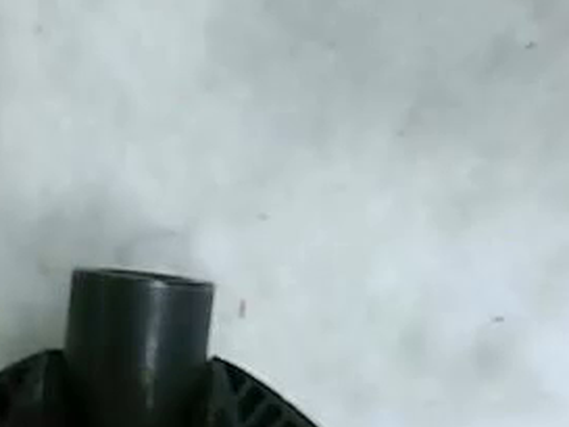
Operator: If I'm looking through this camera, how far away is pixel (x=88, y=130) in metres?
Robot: 0.130 meters
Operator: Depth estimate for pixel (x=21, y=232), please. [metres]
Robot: 0.128 meters
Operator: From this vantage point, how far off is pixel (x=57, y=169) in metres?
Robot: 0.129 meters
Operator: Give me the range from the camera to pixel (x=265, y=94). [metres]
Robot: 0.132 meters
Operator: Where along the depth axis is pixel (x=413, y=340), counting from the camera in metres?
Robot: 0.129 meters
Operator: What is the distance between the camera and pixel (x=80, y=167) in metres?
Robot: 0.130 meters
